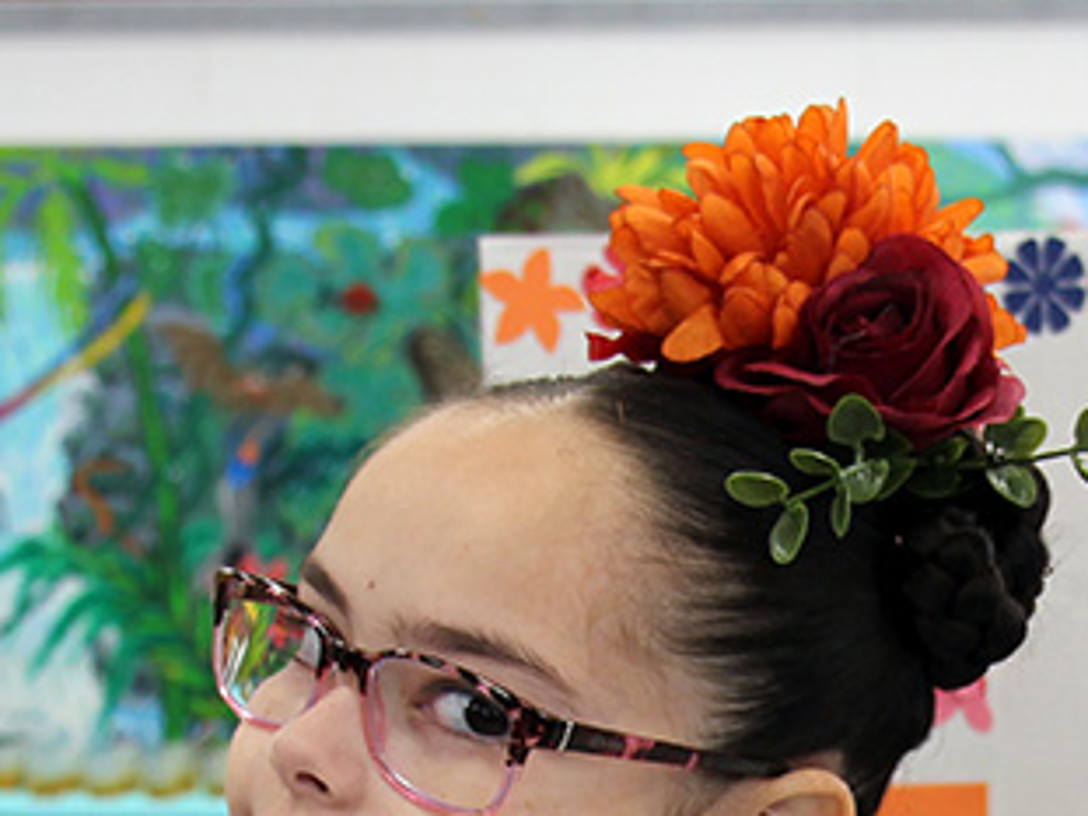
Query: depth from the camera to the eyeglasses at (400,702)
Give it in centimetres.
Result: 139.2
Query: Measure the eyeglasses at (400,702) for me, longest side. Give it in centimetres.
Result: 14.4
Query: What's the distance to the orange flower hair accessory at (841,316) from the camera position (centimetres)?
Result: 141.0
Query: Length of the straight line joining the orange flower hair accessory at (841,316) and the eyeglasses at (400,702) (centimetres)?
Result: 16.7
